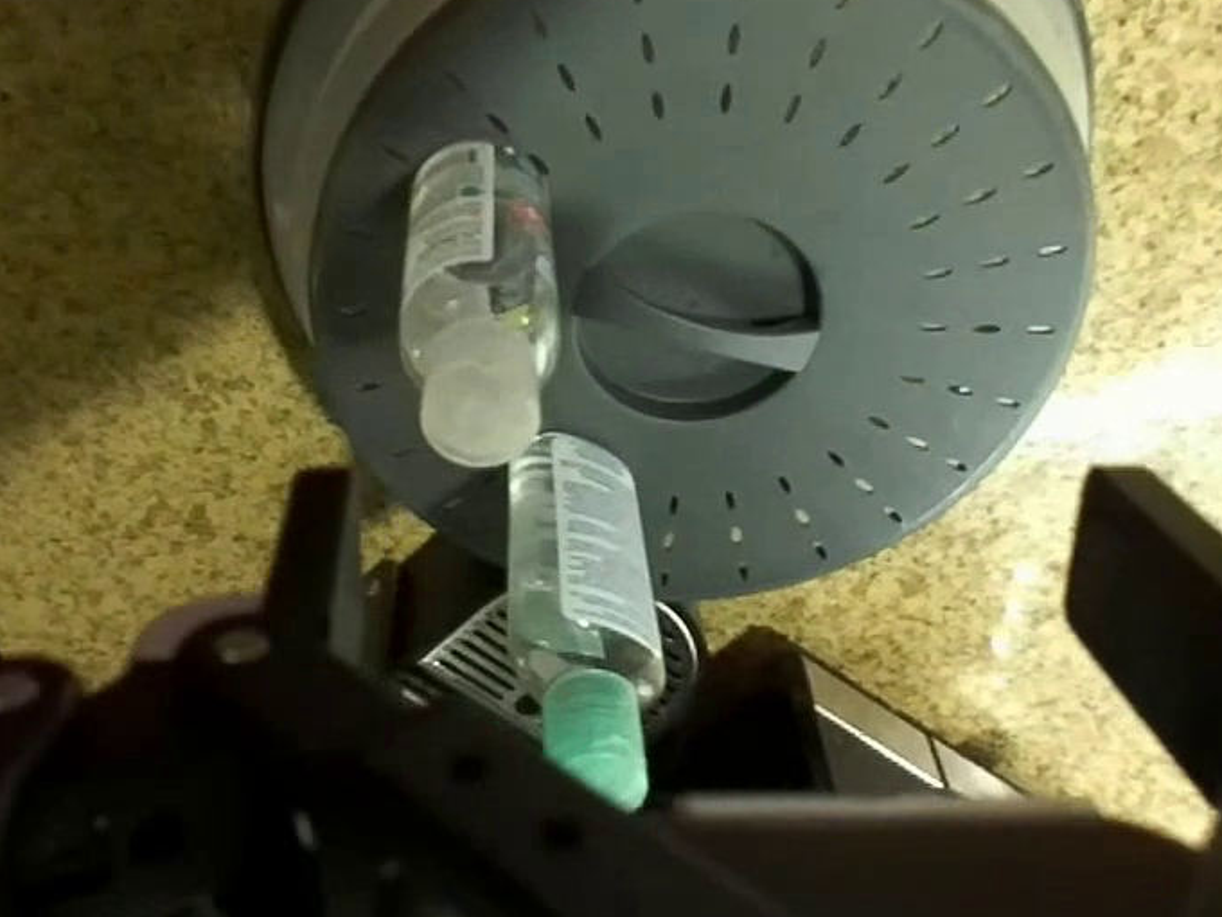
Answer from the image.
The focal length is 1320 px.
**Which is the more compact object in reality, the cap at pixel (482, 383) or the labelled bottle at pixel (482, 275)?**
the cap

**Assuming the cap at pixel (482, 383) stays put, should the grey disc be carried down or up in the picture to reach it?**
down

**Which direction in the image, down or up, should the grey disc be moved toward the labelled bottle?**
down

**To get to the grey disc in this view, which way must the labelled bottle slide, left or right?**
right

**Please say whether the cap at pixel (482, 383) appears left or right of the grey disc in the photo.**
left

